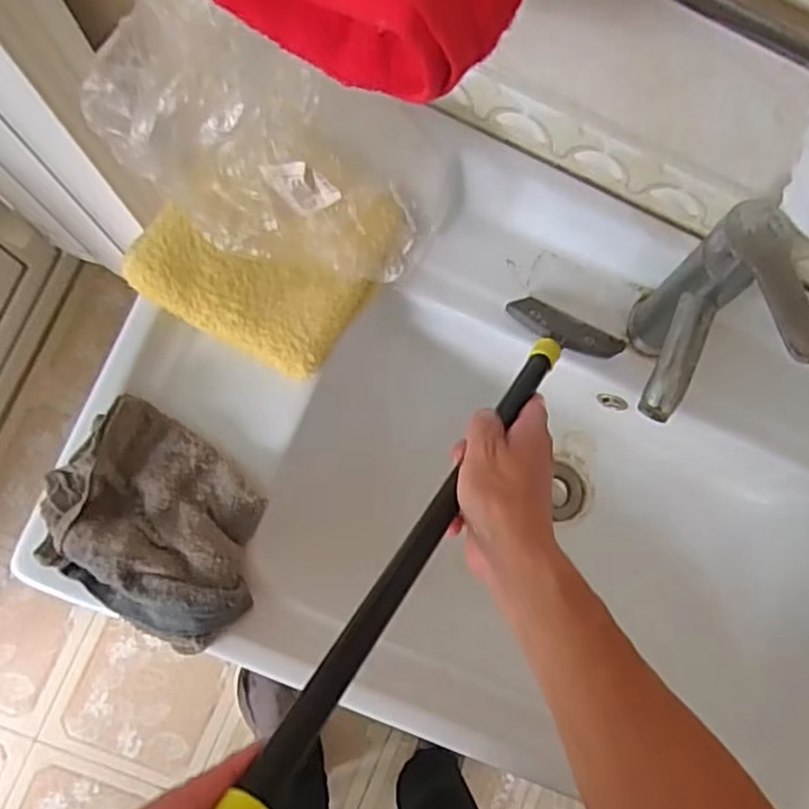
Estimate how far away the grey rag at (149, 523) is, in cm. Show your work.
Endpoints: (51, 470), (251, 606)
Physical span ≈ 18.4 cm
Apparent span = √((251 - 51)² + (606 - 470)²) = 242 px
Focal length ≈ 700 px
Depth = focal length · physical span / apparent span = 700 · 18.4 / 242 = 53.2 cm
